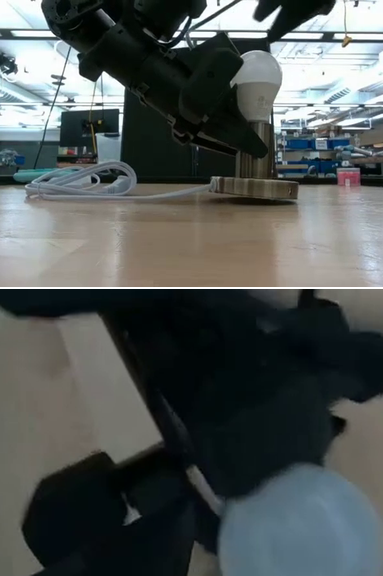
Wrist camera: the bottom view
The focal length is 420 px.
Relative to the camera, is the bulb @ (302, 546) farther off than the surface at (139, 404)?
No
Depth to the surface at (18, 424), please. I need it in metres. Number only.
0.341
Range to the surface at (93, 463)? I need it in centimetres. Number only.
19.8
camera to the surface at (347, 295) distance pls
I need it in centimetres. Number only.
35.5
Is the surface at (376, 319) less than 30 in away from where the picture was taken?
Yes
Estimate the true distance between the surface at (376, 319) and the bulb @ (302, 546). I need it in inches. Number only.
10.9
